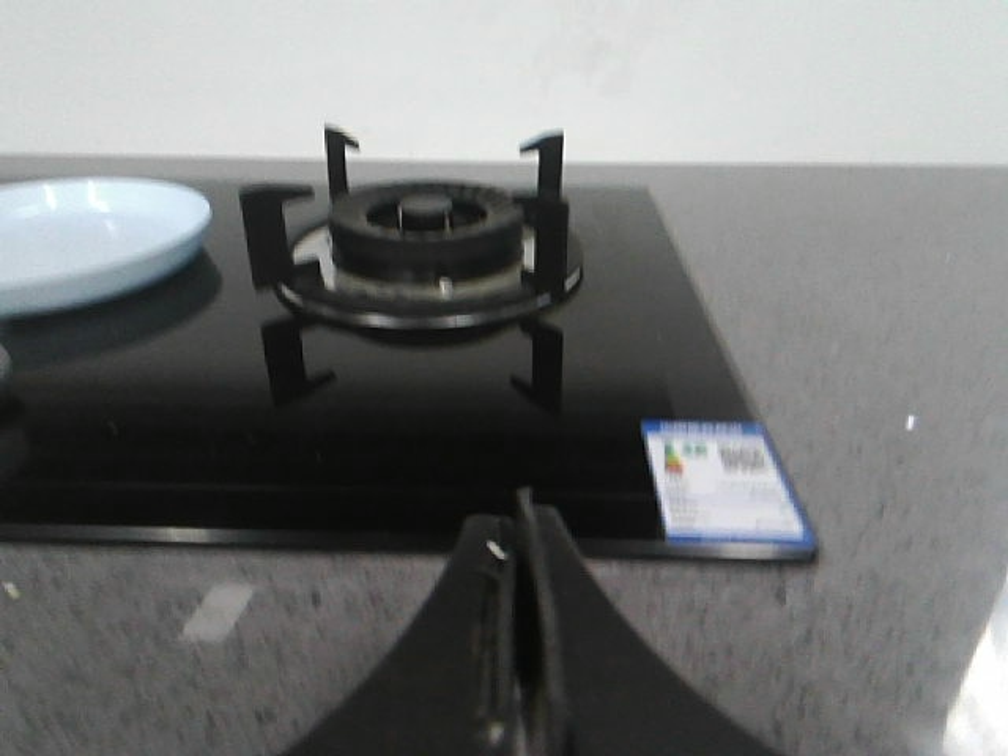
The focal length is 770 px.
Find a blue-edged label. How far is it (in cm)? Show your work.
Location: (725, 482)
Opposite edges: (654, 489), (793, 489)
Apparent span = 793 - 654 = 139 px
Physical span ≈ 4.7 cm
Depth = focal length · physical span / apparent span = 770 · 4.7 / 139 = 26.0 cm
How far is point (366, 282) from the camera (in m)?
0.400
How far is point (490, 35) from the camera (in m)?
0.653
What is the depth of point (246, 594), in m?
0.230
